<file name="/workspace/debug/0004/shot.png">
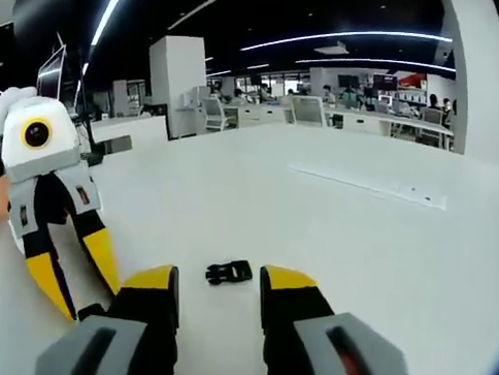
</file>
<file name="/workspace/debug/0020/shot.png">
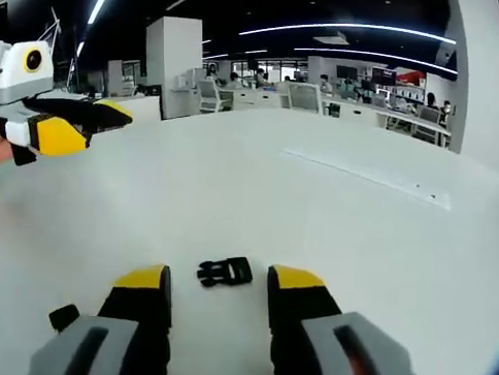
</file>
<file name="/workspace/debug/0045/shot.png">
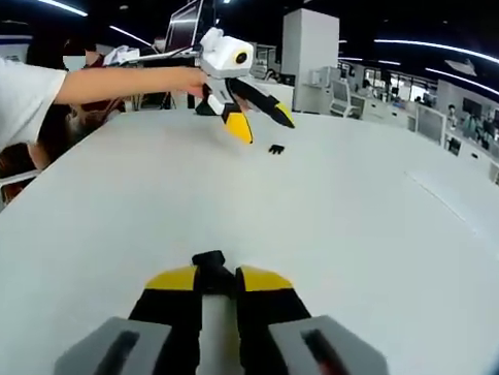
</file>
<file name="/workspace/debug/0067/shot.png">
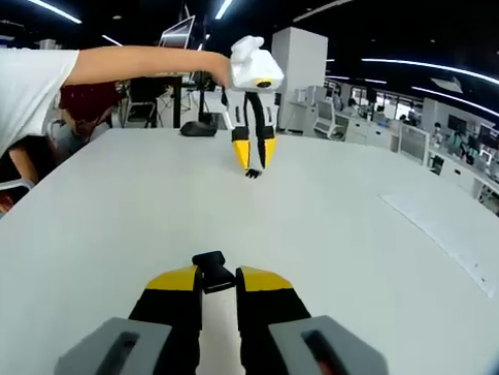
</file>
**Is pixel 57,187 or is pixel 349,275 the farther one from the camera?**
pixel 57,187

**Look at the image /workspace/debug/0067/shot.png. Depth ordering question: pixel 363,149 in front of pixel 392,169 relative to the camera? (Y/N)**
N

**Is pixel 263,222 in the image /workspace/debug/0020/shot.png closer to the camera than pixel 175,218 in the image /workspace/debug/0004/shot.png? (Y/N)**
Y

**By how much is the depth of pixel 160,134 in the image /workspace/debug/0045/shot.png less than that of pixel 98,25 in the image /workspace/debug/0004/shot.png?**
206.3 cm

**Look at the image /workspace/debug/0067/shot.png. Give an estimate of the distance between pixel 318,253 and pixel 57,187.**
34.9 cm

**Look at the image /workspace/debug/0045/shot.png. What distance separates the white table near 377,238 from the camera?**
16.7 cm

